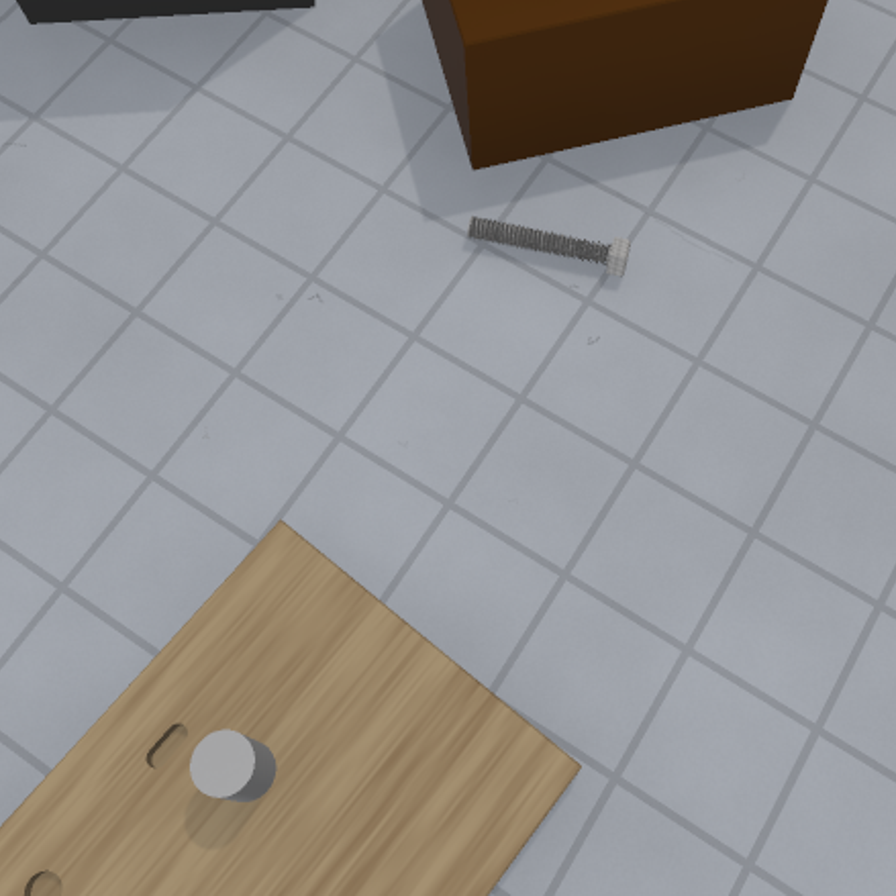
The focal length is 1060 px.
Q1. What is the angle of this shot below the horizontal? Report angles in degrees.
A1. 69

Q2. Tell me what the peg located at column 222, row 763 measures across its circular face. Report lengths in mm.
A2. 12

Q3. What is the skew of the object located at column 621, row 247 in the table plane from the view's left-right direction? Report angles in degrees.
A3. 15

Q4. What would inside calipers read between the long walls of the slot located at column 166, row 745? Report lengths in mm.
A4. 4

